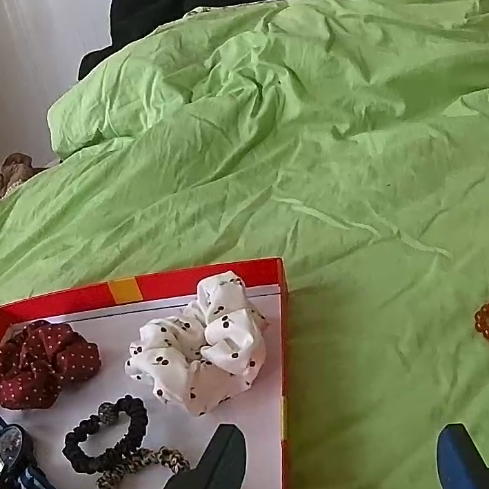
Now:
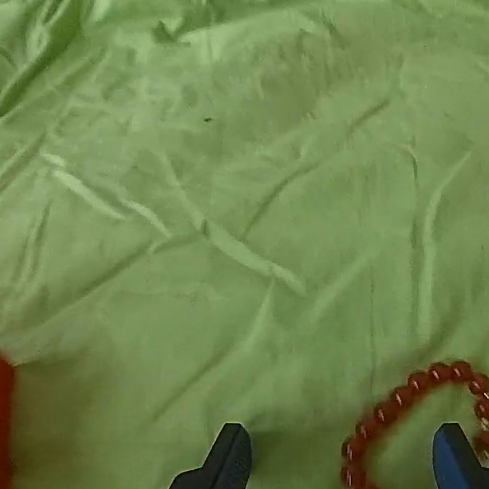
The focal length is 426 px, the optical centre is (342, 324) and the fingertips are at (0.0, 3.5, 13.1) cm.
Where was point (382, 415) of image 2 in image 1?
out of view
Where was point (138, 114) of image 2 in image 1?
[341, 181]
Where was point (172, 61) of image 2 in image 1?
[349, 152]
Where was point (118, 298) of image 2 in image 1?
[355, 262]
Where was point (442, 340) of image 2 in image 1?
out of view
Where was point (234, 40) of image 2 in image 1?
[389, 141]
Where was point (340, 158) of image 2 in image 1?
[462, 205]
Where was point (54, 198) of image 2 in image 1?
[299, 218]
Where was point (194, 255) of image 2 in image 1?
[394, 245]
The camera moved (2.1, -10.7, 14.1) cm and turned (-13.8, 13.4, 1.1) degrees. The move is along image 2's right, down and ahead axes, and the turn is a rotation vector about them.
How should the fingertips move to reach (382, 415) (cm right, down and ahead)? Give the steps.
Same point in image 1: out of view, so can't triangulate
Depth ≈ 12.9 cm
Right of the camera = (x − centre x) × depth ÷ focal length = (382 − 342) × 12.9 ÷ 426 = 1.2 cm
Down from the camera = (y − centre y) × depth ÷ focal length = (415 − 324) × 12.9 ÷ 426 = 2.8 cm
Offset = (right, down, depth) − fingertips = (1.2, 2.8, 12.9) − (0.0, 3.5, 13.1) = (1.2, -0.7, -0.2) cm
Is that point where the fingertips would close? yes
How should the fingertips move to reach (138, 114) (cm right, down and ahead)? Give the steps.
Same point in image 1: (341, 181)
Lens distortion: too large to triangulate
Depth ≈ 19.3 cm
Right of the camera ≈ -11.2 cm
Down from the camera ≈ -11.5 cm
Offset = (right, down, depth) − fingertips = (-11.2, -11.5, 19.3) − (0.0, 3.5, 13.1) = (-11.2, -15.0, 6.2) cm
Is that point where the fingertips would close? no
